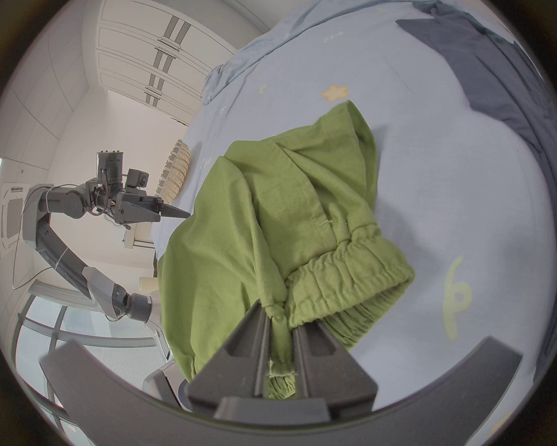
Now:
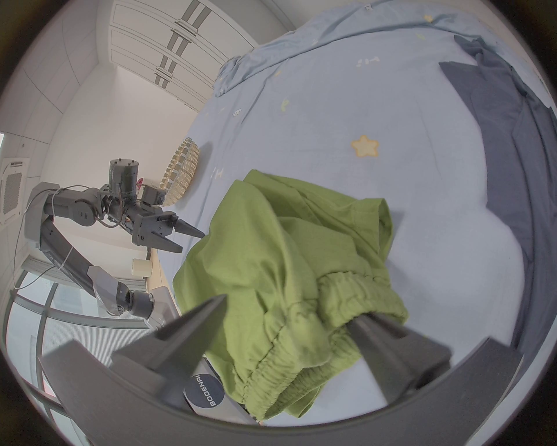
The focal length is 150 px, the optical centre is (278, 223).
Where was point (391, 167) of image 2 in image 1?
[362, 99]
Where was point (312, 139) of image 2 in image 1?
[287, 103]
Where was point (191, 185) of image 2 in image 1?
[184, 184]
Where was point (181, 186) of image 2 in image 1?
[174, 183]
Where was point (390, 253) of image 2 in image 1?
[382, 168]
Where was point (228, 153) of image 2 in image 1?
[215, 143]
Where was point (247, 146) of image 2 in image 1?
[231, 131]
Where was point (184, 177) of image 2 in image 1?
[177, 175]
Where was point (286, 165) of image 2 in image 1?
[265, 131]
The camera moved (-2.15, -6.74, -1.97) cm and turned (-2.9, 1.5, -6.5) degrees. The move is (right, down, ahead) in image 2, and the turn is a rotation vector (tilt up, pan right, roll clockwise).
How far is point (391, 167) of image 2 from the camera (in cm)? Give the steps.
Match in image 1: (362, 99)
Lens distortion: too large to triangulate
Estimated depth ~ 13.5 cm
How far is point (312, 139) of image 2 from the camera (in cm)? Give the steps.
Match in image 1: (287, 103)
Lens distortion: too large to triangulate
Estimated depth ~ 20.8 cm
